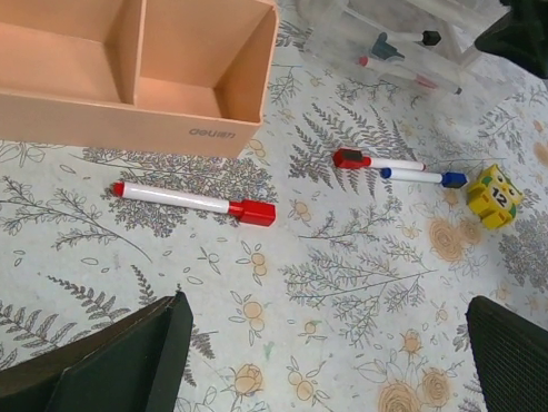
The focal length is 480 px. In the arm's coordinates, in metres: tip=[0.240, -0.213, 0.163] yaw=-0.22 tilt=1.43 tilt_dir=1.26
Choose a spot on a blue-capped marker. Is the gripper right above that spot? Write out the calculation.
Blue-capped marker: pixel (450, 179)
Going straight down, the gripper lands at: (177, 395)
Offset right in the picture ≈ 0.228 m
Offset up in the picture ≈ 0.230 m
Picture right, in the arm's axes = (cos(yaw), sin(yaw)) = (cos(-0.22), sin(-0.22)) = (0.976, -0.218)
Picture up, in the arm's axes = (-sin(yaw), cos(yaw)) = (0.218, 0.976)
Move = offset right × picture right + offset up × picture up = 0.228 × (0.976, -0.218) + 0.230 × (0.218, 0.976) = (0.273, 0.175) m
Goal = tip + move = (0.240, -0.213) + (0.273, 0.175) = (0.513, -0.038) m
Length of the move = √(0.273² + 0.175²) = 0.324 m
Lined up (within 0.02 m)? 0.324 ≥ 0.02, so no
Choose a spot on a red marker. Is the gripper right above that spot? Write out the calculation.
Red marker: pixel (253, 213)
Going straight down, the gripper lands at: (177, 395)
Offset right in the picture ≈ 0.028 m
Offset up in the picture ≈ 0.121 m
Picture right, in the arm's axes = (cos(yaw), sin(yaw)) = (cos(-0.22), sin(-0.22)) = (0.976, -0.218)
Picture up, in the arm's axes = (-sin(yaw), cos(yaw)) = (0.218, 0.976)
Move = offset right × picture right + offset up × picture up = 0.028 × (0.976, -0.218) + 0.121 × (0.218, 0.976) = (0.054, 0.112) m
Goal = tip + move = (0.240, -0.213) + (0.054, 0.112) = (0.294, -0.101) m
Length of the move = √(0.054² + 0.112²) = 0.124 m
Lined up (within 0.02 m)? 0.124 ≥ 0.02, so no
